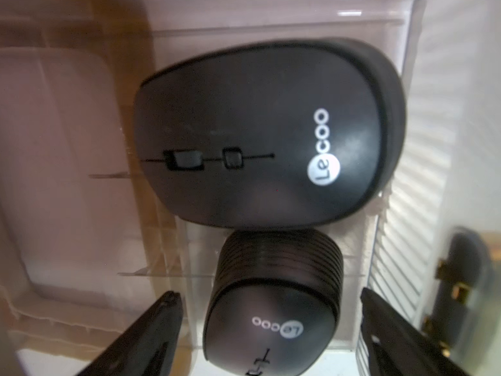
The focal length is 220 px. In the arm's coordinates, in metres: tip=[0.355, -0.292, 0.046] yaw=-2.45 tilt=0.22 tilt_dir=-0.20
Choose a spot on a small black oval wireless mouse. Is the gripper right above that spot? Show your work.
Small black oval wireless mouse: at (236, 161)
Going straight down, the gripper lands at: (268, 304)
Error right in the image ≈ -0.010 m
Error up in the image ≈ 0.062 m
Image right, in the arm's axes = (cos(yaw), sin(yaw)) = (cos(-2.45), sin(-2.45)) = (-0.770, -0.638)
Image up, in the arm's axes = (-sin(yaw), cos(yaw)) = (0.638, -0.770)
Move = error right · image right + error up · image up = -0.010 · (-0.770, -0.638) + 0.062 · (0.638, -0.770) = (0.047, -0.041) m
Goal = tip + move = (0.355, -0.292) + (0.047, -0.041) = (0.402, -0.333) m
Distance to move = √(0.047² + (-0.041)²) = 0.062 m
Lined up (within 0.02 m)? 0.062 ≥ 0.02, so no
